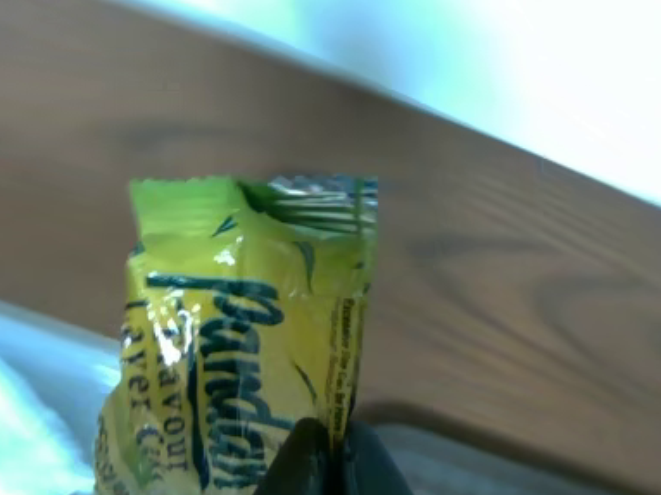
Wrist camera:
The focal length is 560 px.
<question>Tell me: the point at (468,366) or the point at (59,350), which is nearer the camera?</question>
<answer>The point at (59,350)</answer>
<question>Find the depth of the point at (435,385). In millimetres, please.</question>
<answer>Approx. 348mm</answer>
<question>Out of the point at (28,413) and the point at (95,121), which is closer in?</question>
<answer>The point at (28,413)</answer>
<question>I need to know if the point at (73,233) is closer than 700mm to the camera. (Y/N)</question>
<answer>Y</answer>
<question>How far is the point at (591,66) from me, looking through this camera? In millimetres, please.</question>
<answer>Approx. 321mm</answer>
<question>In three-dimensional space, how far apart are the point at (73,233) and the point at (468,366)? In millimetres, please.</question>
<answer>Approx. 253mm</answer>
